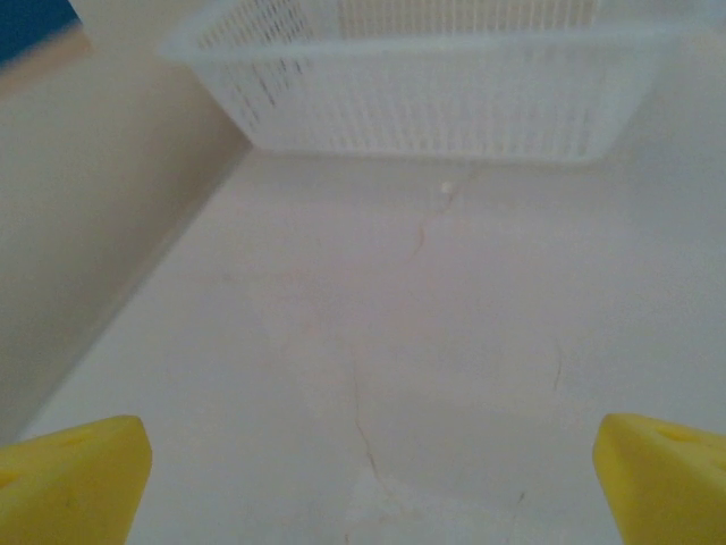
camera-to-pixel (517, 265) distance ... 259 mm.
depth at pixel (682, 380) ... 197 mm.
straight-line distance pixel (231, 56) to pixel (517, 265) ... 218 mm.
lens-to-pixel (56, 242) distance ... 301 mm.
